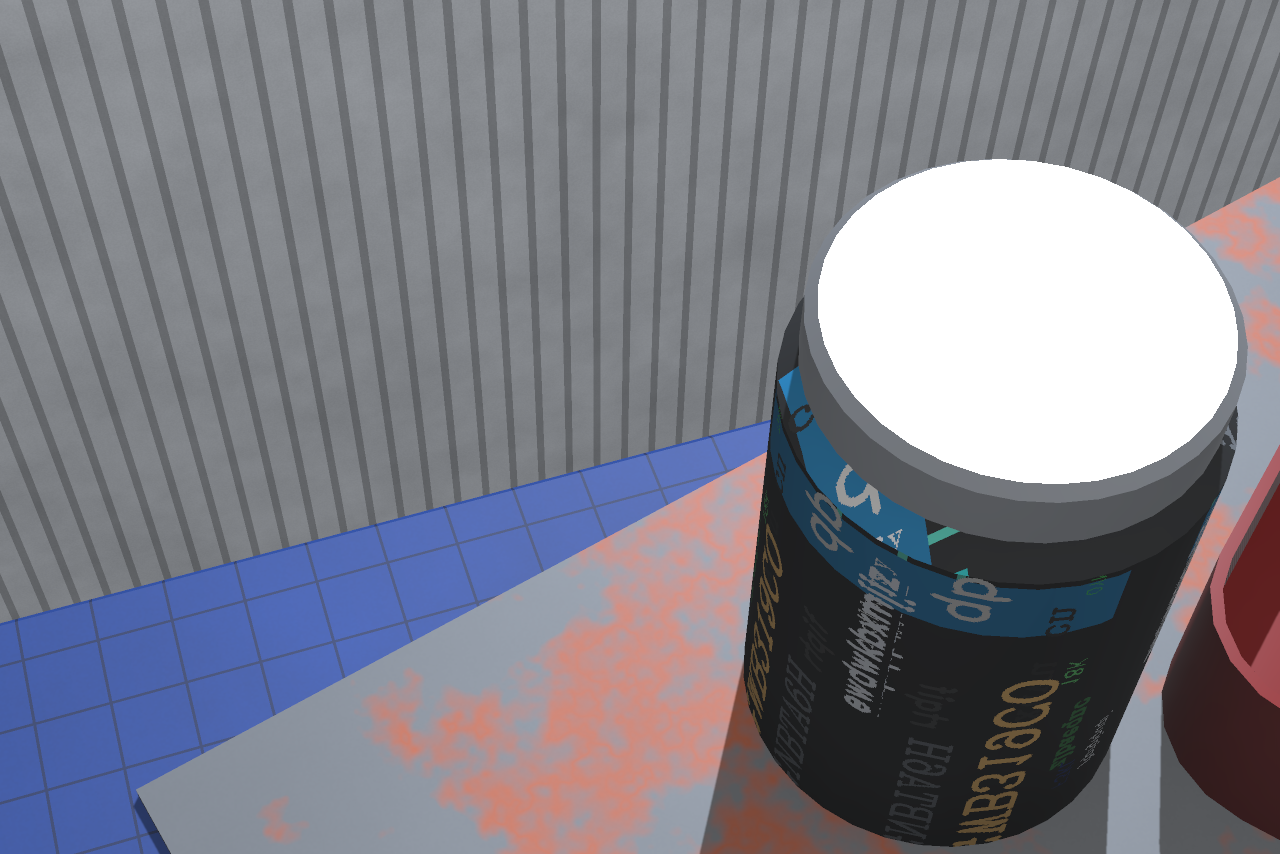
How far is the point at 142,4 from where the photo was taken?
30.08 inches

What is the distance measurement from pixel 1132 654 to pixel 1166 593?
0.053ft

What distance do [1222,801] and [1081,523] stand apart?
123mm

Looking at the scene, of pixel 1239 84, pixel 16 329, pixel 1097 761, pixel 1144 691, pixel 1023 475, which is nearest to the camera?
pixel 1023 475

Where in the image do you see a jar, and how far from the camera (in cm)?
(982, 492), 30.1 cm

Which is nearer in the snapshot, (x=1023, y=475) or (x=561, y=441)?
(x=1023, y=475)

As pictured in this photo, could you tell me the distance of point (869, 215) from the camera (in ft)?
1.086

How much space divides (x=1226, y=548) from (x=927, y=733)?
0.078m

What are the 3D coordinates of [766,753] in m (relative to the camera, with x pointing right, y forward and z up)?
(0.025, 0.408, -0.066)

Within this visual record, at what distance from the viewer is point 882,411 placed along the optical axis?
12.11 inches

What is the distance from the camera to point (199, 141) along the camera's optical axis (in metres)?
0.827

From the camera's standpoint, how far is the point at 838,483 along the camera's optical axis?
321 mm

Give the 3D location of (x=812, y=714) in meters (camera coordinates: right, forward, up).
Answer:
(0.032, 0.373, -0.053)

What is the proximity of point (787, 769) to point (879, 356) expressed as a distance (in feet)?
0.376

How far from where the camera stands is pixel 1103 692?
35.4 centimetres

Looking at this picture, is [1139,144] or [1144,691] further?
[1139,144]

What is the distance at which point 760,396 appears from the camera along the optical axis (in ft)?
3.628

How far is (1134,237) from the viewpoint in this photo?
329mm
